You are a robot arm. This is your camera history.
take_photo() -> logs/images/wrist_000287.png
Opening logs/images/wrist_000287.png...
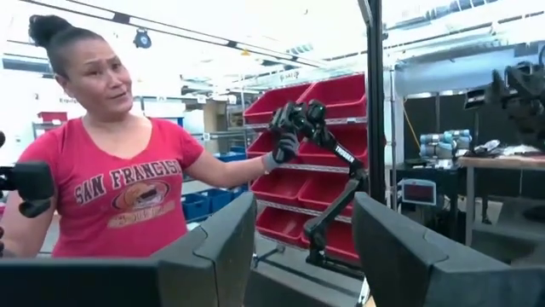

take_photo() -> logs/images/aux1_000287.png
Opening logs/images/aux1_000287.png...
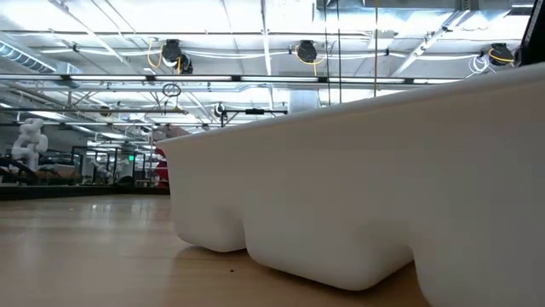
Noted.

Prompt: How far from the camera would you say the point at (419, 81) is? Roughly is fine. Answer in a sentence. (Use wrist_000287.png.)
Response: The photo places the point at (419, 81) at a depth of 4.2 meters.

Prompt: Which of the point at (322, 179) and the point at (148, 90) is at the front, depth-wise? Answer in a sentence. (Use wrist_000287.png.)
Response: In the depth comparison of the point at (322, 179) and the point at (148, 90), the closer one is the point at (322, 179).

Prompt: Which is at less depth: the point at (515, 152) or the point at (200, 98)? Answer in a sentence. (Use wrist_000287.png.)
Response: Between the point at (515, 152) and the point at (200, 98), the lens is nearest to the point at (515, 152).

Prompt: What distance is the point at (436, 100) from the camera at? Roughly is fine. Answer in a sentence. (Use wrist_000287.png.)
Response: The distance from the camera to the point at (436, 100) is 3.7 meters.

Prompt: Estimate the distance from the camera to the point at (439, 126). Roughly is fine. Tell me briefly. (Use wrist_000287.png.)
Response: The depth of the point at (439, 126) is 3.6 meters.

